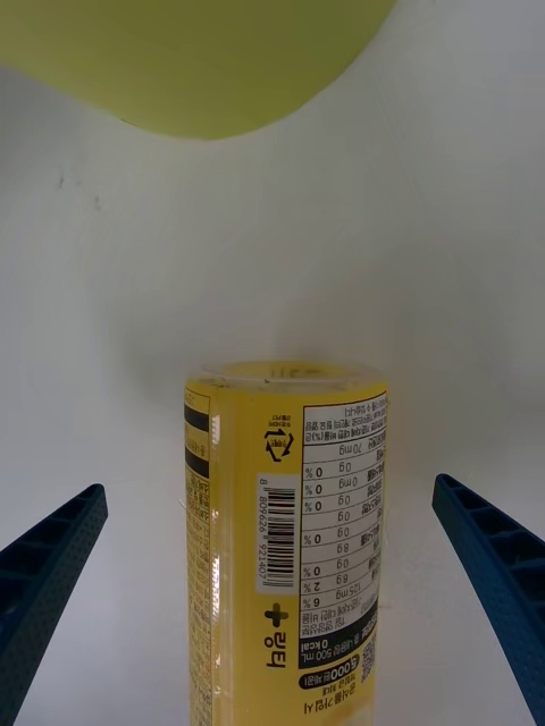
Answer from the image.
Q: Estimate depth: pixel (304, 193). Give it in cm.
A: 16.5 centimetres
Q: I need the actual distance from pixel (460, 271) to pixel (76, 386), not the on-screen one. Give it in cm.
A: 17.0 centimetres
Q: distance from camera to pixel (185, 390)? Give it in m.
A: 0.132 metres
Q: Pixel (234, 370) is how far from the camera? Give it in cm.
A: 17.8 centimetres
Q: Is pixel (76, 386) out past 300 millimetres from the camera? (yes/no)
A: No
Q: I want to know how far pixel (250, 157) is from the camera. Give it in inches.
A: 6.7 inches
